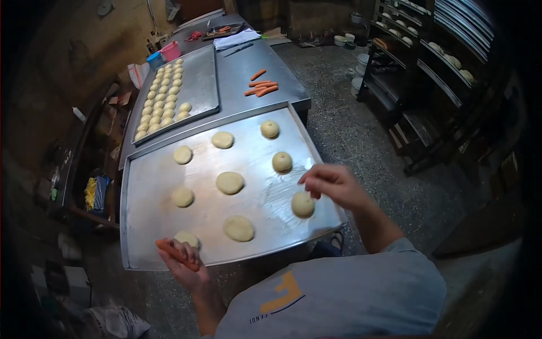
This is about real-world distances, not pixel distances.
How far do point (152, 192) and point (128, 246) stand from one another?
9.13 inches

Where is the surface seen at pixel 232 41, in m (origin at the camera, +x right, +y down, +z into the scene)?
(-0.228, -0.831, 0.933)

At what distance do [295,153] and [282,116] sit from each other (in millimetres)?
155

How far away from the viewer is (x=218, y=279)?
3.781ft

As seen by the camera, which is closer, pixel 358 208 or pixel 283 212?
pixel 358 208

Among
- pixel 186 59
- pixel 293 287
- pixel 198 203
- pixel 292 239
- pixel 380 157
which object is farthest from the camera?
pixel 380 157

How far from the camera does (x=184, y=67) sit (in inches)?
34.75

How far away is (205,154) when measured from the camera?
53.3cm

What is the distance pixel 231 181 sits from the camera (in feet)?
1.56

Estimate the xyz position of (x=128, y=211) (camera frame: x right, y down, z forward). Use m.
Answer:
(-0.498, 0.169, 0.465)

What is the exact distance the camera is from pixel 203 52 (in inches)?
36.67

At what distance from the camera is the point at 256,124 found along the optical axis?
1.886ft

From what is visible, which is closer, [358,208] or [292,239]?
[358,208]

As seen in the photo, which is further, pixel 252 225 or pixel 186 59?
pixel 186 59

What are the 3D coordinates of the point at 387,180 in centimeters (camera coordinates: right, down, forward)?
(109.7, 13.8, 129.9)

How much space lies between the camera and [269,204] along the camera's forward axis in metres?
0.45

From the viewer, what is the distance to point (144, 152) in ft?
1.92

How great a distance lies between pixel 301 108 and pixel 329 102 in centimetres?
144.0

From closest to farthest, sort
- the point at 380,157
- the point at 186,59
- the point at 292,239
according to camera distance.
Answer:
the point at 292,239, the point at 186,59, the point at 380,157

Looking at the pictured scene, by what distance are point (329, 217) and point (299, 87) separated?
0.52 m

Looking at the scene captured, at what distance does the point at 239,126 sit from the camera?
573 millimetres

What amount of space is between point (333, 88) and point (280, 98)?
1642 millimetres

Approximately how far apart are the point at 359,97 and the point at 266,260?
191.0 cm
